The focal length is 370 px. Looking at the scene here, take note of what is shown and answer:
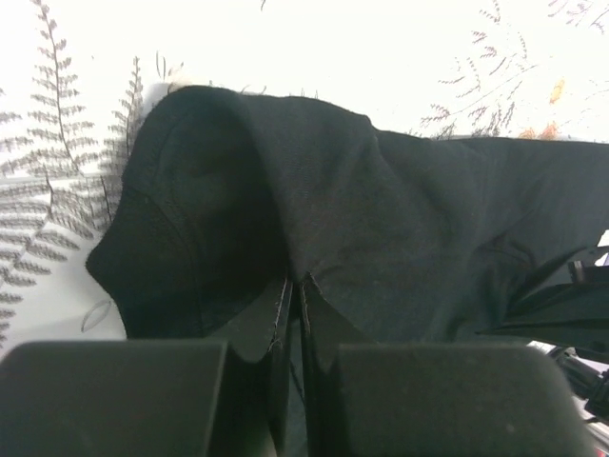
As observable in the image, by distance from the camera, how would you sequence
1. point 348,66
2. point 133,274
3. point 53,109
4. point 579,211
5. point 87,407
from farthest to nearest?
point 579,211, point 348,66, point 133,274, point 53,109, point 87,407

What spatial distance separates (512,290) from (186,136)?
0.301 metres

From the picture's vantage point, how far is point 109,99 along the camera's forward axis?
101 mm

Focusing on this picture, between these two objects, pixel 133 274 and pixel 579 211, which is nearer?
pixel 133 274

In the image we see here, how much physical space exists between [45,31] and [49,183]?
0.037m

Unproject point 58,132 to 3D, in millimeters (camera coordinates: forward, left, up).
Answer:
(97, 63, 26)

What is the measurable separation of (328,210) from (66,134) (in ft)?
0.297

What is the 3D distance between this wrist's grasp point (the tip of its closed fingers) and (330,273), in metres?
0.023

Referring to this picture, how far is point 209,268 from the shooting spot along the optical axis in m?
0.130

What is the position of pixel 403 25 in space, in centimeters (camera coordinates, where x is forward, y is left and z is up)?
(15.5, -4.5, 8.7)

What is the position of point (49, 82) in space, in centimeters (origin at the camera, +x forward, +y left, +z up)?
(9.2, 6.2, 3.7)

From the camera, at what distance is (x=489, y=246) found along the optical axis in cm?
28.1

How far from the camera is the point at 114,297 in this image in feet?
0.390

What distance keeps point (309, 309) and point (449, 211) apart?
13.4 centimetres

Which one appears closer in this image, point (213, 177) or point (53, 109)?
point (53, 109)

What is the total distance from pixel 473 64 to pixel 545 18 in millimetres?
74

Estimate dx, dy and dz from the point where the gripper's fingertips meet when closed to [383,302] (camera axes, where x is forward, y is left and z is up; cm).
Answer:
(5.0, -4.7, -2.0)

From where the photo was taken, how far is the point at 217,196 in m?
0.123

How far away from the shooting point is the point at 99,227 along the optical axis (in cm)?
11.2

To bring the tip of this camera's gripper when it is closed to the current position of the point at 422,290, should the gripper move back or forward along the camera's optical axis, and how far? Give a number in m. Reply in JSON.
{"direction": "forward", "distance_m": 0.069}

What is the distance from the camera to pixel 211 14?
0.356 feet

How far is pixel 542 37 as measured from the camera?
22.7 cm

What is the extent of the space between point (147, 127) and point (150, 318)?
0.211 feet

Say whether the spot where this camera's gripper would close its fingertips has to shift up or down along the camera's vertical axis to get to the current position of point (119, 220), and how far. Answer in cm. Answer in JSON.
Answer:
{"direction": "up", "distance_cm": 2.1}

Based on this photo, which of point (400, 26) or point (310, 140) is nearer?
point (310, 140)

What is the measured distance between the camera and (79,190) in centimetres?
10.5

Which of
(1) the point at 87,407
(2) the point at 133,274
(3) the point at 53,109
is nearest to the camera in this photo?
(1) the point at 87,407
